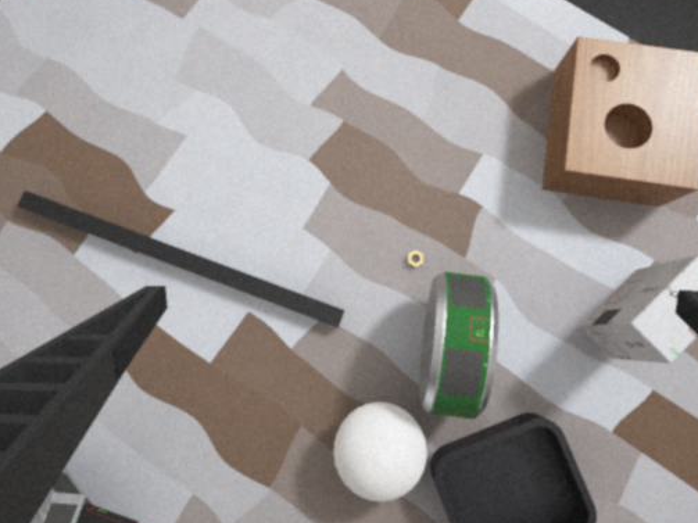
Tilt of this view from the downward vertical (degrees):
7
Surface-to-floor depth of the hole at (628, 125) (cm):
2
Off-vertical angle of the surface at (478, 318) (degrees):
69
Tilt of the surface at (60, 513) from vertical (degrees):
47
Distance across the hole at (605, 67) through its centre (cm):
2
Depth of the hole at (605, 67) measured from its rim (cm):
1
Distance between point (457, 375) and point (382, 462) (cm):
7
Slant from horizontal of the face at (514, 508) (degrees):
0
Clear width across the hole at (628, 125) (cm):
3
